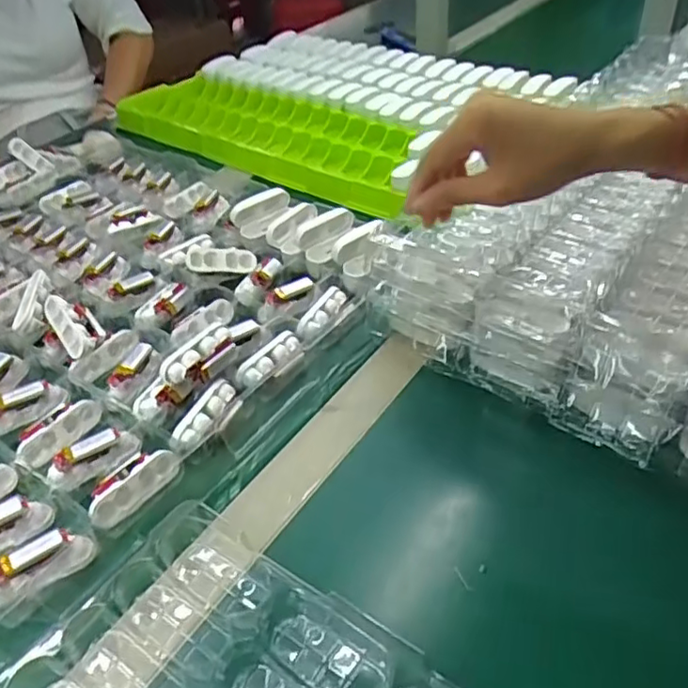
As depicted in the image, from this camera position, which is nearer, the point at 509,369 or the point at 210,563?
the point at 210,563

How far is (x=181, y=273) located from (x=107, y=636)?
0.332m

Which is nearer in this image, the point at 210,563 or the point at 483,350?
the point at 210,563

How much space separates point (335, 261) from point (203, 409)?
0.188 metres

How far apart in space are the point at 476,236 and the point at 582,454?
0.645 feet

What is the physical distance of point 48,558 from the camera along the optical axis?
36.8cm

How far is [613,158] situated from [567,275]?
97 millimetres

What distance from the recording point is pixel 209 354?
18.38 inches

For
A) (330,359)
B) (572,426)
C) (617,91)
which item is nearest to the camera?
(572,426)

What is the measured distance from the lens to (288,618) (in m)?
0.337

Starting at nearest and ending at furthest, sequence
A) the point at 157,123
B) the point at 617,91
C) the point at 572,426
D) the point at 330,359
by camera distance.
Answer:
the point at 572,426
the point at 330,359
the point at 617,91
the point at 157,123

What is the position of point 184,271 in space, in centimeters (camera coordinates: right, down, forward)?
(-14.8, -6.8, 58.0)

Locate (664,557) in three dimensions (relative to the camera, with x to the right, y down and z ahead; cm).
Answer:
(19.0, 12.7, 37.1)

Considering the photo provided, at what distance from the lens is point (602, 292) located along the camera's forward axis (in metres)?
0.430

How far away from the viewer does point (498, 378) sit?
447 millimetres

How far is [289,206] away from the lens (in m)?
0.668

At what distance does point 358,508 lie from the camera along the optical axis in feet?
1.289

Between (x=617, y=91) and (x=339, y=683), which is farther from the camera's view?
(x=617, y=91)

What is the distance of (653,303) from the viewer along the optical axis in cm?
42.7

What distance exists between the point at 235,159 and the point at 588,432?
57.2 centimetres

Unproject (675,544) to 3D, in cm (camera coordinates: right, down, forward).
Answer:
(19.8, 12.0, 37.5)

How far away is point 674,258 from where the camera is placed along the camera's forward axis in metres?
0.463

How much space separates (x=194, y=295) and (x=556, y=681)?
396mm
